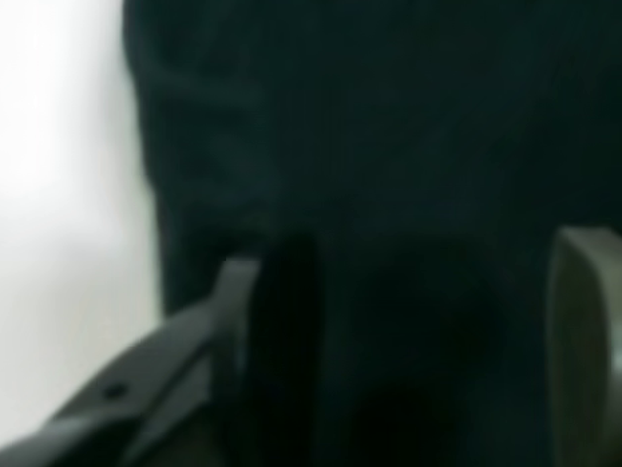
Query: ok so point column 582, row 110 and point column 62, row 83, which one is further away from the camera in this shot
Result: Probably point column 62, row 83.
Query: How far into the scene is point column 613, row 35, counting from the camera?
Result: I'd estimate 17.3cm.
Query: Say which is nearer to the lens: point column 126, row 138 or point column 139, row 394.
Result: Point column 139, row 394 sits closer.
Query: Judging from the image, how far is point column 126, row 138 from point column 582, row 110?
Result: It comes to 13.7cm.
